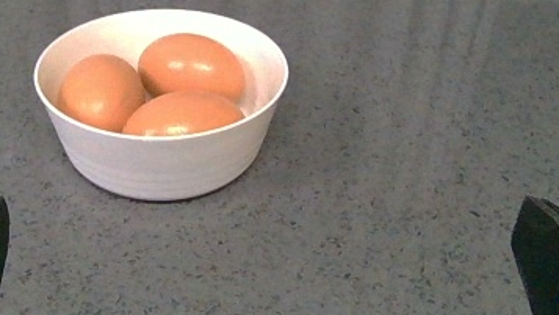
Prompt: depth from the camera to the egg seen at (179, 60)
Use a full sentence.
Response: Looking through the camera, the egg seen at (179, 60) is about 31.6 centimeters away.

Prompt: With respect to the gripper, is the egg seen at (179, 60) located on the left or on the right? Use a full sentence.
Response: Relative to the gripper, the egg seen at (179, 60) is on the left.

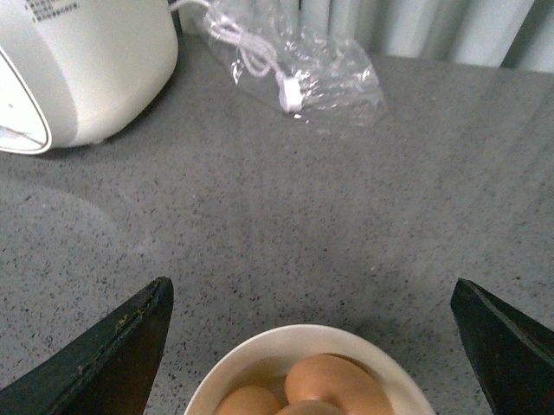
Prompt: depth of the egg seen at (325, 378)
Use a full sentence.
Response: Looking through the camera, the egg seen at (325, 378) is about 16.3 centimeters away.

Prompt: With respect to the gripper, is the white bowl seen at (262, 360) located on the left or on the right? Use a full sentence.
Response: Relative to the gripper, the white bowl seen at (262, 360) is on the left.

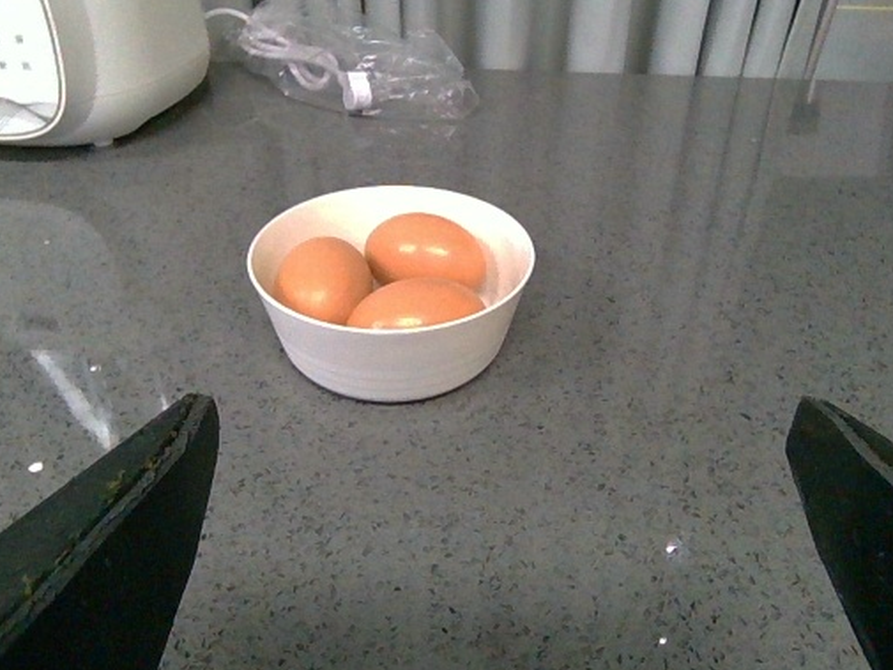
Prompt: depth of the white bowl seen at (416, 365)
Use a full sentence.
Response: Looking through the camera, the white bowl seen at (416, 365) is about 25.9 centimeters away.

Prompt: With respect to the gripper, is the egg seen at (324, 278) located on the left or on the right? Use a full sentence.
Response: Relative to the gripper, the egg seen at (324, 278) is on the left.

